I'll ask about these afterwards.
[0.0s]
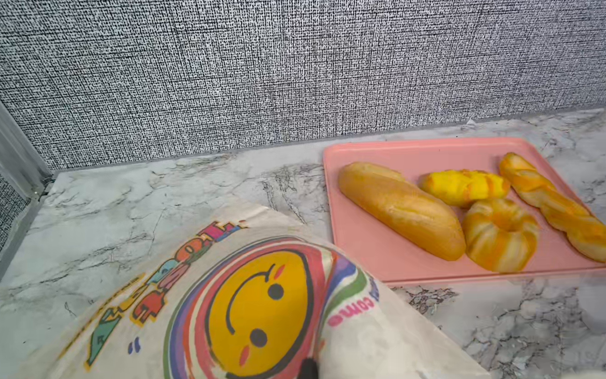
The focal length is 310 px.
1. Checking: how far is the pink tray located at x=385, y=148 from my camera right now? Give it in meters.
0.555 m.
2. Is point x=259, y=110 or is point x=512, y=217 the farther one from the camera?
Point x=259, y=110.
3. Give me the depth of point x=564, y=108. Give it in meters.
0.669 m.
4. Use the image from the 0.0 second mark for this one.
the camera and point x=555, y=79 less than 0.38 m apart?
No.
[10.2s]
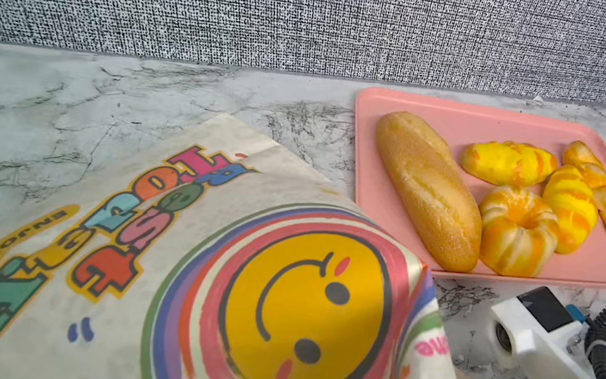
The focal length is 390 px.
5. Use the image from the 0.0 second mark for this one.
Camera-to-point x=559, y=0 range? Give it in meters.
0.527 m.
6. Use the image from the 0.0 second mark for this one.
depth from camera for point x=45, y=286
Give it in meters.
0.379 m.
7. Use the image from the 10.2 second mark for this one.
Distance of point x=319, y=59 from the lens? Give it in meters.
0.560 m.
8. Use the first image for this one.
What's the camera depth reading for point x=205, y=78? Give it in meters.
0.514 m.
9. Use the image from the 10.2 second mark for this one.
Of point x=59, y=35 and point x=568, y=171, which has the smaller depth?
Point x=568, y=171.
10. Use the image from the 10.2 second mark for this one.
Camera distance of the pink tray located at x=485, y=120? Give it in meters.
0.511 m.
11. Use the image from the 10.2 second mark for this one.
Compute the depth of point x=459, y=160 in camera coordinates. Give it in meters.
0.450 m.
